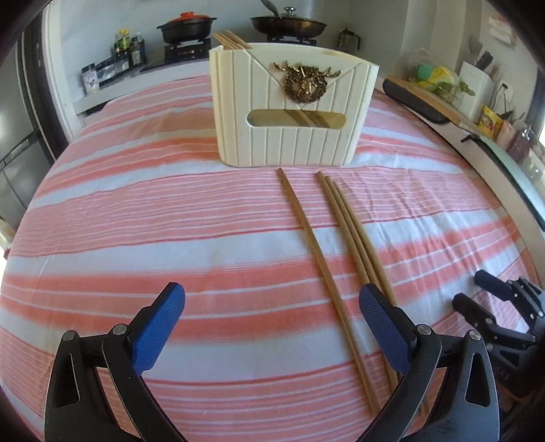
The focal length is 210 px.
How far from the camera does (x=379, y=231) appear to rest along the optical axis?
174mm

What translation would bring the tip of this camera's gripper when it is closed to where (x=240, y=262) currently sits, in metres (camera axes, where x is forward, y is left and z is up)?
(0.018, 0.022, 0.007)

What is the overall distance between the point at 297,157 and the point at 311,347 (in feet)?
0.584

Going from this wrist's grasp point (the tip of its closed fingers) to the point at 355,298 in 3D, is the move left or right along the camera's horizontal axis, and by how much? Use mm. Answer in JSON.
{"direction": "right", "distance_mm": 61}

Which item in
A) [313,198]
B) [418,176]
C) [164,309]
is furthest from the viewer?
[418,176]

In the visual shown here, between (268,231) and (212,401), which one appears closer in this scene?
(212,401)

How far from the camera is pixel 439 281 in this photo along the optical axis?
5.60 inches

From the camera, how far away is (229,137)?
7.45 inches

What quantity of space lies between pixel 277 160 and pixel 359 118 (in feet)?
0.320

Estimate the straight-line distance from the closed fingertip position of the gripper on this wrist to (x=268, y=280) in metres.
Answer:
0.012

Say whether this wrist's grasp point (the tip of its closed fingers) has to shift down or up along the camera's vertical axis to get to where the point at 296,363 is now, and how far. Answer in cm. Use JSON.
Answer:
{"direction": "down", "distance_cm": 5.0}

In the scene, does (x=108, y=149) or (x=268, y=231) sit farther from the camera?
(x=108, y=149)

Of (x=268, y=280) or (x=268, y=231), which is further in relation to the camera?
(x=268, y=231)

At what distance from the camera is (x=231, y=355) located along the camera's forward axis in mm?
110

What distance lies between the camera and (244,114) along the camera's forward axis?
6.65 inches

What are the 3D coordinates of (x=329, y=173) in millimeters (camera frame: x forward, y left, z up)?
(216, -63, 55)

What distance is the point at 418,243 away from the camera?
6.59 inches

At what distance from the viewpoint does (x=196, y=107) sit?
0.321m

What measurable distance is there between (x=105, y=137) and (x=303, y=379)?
1.436ft

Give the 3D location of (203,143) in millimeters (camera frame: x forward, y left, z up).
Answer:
(242, 85, 103)

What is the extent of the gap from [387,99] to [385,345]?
66.7 cm

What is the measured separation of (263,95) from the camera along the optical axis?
155 millimetres

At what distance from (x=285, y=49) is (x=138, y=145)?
241mm

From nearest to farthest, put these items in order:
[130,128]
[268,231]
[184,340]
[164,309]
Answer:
[164,309] < [184,340] < [268,231] < [130,128]

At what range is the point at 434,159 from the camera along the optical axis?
0.273m

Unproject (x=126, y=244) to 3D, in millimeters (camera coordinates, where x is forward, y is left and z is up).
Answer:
(150, 125, -17)
